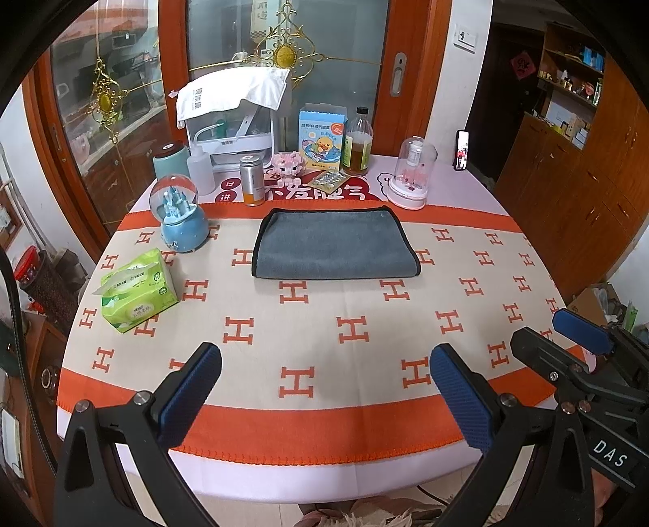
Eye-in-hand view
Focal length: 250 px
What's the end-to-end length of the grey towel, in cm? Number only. 29.5
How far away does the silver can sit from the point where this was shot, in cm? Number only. 48.0
